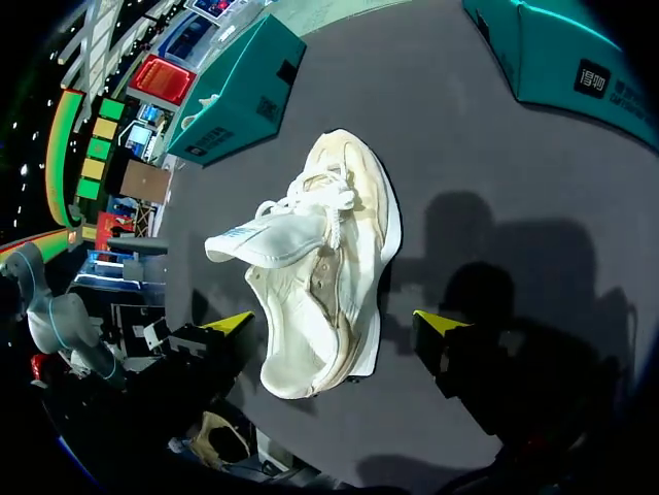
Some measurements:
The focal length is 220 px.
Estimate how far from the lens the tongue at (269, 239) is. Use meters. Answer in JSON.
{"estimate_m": 0.131}
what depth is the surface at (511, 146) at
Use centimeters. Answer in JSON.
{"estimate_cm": 16.6}
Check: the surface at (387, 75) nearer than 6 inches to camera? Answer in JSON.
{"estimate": false}
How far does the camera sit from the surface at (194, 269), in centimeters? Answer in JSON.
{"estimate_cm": 50.9}
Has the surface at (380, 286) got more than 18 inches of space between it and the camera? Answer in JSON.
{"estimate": false}
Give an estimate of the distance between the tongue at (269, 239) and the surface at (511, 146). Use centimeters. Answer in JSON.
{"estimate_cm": 25.8}
